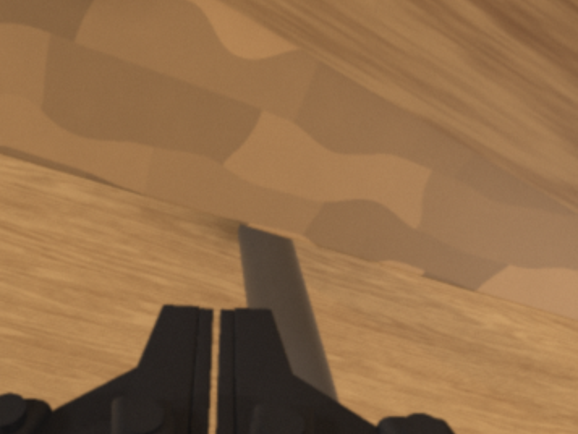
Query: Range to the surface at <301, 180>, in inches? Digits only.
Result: 9.5
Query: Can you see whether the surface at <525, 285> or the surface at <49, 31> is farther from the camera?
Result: surface at <525, 285>
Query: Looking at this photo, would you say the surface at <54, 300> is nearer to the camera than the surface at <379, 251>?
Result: no
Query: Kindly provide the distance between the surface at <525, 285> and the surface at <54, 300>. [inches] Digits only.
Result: 35.8
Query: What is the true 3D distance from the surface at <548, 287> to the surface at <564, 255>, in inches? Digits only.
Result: 0.7
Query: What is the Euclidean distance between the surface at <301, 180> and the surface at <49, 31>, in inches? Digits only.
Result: 4.6
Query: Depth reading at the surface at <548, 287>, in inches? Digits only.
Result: 11.3
